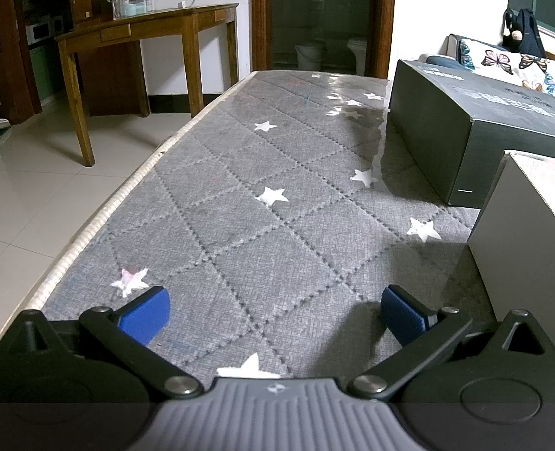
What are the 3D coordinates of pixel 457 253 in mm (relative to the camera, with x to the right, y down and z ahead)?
(117, 19, 186)

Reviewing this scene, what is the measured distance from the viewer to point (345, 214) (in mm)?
218

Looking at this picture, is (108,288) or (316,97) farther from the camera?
(316,97)

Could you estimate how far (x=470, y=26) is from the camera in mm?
1463

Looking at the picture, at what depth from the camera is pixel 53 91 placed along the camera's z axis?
2.851 metres

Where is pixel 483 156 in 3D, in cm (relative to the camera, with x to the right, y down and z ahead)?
(14.9, -4.8, 19.5)

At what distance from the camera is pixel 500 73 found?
1.379 m

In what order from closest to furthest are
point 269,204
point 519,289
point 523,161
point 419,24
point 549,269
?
point 549,269 → point 519,289 → point 523,161 → point 269,204 → point 419,24

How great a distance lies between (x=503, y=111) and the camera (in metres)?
0.208

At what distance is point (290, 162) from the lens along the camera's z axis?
0.270 metres

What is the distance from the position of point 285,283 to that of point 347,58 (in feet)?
10.860

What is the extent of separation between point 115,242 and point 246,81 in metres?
0.378

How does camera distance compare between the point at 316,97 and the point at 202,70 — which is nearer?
the point at 316,97

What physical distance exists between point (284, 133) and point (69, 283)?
0.241 m

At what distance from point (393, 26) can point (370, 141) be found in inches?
71.31

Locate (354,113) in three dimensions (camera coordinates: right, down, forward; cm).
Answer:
(9.3, -13.5, 36.5)

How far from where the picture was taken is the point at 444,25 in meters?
1.511

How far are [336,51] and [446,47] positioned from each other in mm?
1581

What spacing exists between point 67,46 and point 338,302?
1.743m

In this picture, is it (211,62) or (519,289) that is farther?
(211,62)

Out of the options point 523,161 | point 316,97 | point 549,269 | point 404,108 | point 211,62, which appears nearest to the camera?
point 549,269

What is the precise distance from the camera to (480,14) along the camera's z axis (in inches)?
54.82

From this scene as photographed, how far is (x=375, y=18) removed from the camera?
1.679 meters
